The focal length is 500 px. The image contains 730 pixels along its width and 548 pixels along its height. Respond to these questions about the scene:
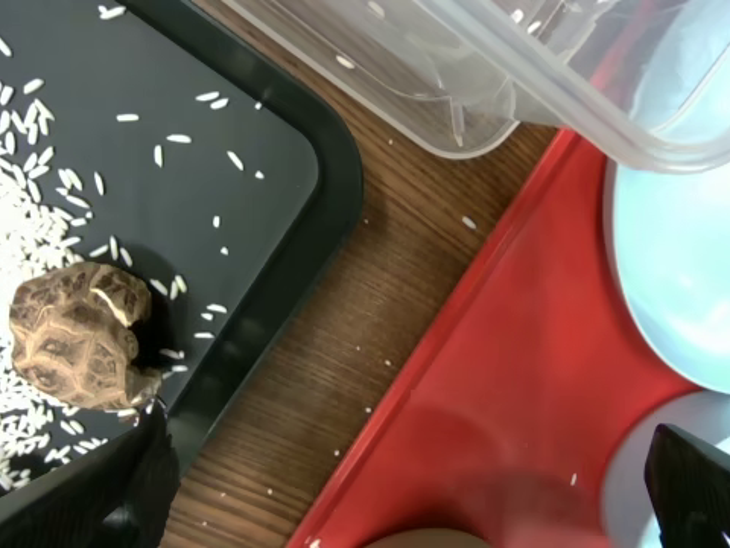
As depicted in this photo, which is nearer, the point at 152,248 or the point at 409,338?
the point at 152,248

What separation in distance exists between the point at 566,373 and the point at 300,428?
115mm

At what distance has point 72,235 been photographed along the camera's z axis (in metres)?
0.168

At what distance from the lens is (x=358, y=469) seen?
208mm

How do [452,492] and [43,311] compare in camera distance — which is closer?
[43,311]

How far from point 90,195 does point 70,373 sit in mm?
56

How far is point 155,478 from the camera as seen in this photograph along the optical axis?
0.305 feet

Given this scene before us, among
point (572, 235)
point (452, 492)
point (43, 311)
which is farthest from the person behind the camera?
point (452, 492)

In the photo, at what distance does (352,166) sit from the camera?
173 mm

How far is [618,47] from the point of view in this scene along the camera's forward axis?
16.3 cm

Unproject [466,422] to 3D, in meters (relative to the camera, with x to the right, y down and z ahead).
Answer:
(0.044, 0.064, 0.208)

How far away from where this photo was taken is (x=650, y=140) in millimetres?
76

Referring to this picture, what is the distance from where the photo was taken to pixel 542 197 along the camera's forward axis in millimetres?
185

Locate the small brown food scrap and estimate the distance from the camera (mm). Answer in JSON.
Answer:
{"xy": [76, 335], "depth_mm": 148}

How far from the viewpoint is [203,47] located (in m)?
0.157

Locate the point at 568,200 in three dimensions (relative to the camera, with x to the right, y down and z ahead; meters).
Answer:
(0.079, -0.029, 0.186)

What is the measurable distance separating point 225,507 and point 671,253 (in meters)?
0.212

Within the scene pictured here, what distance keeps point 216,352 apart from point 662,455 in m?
0.148
